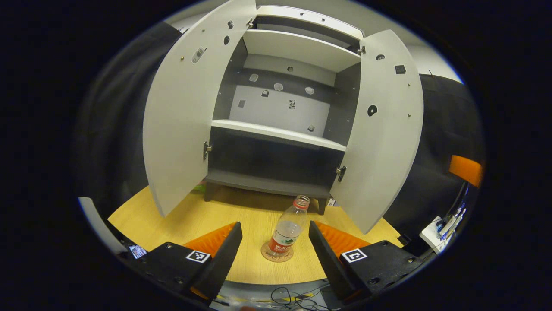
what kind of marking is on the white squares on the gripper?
black-and-white square tag pattern
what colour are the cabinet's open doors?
white
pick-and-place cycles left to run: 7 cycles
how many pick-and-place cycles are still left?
There are 7 cycles left to run.
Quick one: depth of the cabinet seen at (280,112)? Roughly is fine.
25 inches.
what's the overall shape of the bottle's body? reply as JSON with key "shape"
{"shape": "cylindrical"}
